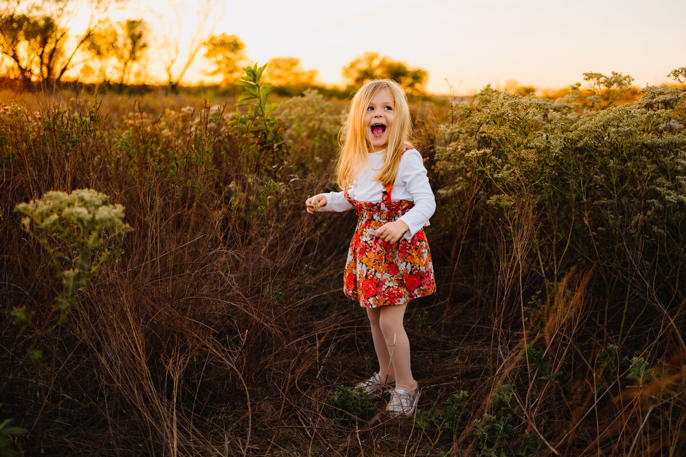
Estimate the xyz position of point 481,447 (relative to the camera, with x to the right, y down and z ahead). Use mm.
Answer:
(575, 911, 1890)

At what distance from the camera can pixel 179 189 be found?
2.36 m

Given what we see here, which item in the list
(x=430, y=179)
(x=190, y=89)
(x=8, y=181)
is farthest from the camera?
(x=190, y=89)

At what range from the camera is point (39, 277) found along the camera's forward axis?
206 cm

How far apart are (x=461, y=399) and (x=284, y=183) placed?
61.7 inches

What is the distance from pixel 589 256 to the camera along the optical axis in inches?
96.5

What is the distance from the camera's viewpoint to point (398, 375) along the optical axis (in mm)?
2271

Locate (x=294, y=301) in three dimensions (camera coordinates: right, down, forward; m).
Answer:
(-0.31, 0.46, 2.85)

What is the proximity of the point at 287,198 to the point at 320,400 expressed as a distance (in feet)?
3.67

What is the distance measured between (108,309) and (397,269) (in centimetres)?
133

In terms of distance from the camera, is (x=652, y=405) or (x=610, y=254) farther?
(x=610, y=254)

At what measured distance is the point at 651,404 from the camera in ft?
5.78

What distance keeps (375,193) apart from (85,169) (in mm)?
1662

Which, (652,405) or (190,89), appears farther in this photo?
(190,89)

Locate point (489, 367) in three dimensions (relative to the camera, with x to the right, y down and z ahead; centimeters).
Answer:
(78, 74, 242)

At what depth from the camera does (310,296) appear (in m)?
3.15

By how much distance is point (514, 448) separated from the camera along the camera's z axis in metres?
1.88

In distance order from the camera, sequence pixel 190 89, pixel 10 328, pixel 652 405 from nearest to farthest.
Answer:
1. pixel 652 405
2. pixel 10 328
3. pixel 190 89

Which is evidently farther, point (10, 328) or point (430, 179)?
point (430, 179)

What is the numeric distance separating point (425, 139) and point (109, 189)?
7.65 ft

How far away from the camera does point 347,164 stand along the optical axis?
246 centimetres

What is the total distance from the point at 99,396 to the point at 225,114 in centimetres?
319

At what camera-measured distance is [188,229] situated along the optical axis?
2697 mm
